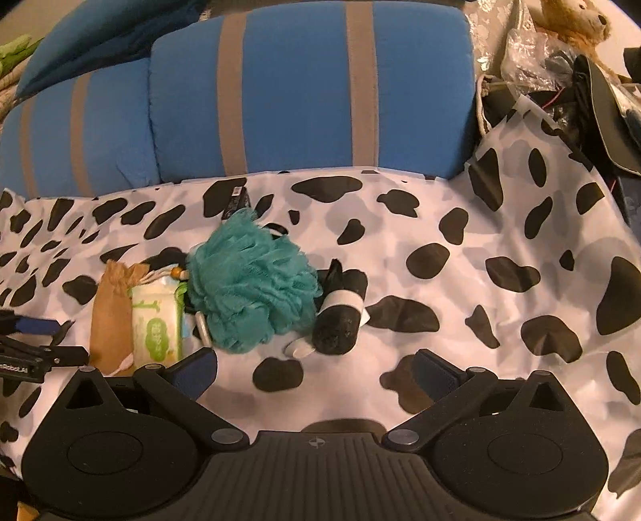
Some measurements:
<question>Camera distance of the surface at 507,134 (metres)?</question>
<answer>0.338 m</answer>
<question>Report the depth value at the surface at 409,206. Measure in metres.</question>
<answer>0.409 m</answer>
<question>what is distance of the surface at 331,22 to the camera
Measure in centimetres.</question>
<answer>34.5 cm</answer>
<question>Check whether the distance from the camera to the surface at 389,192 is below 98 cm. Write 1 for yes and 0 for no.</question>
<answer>1</answer>
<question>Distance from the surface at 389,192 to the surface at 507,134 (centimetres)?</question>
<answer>21.0 cm</answer>
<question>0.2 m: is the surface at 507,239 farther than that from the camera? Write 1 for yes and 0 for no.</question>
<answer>1</answer>
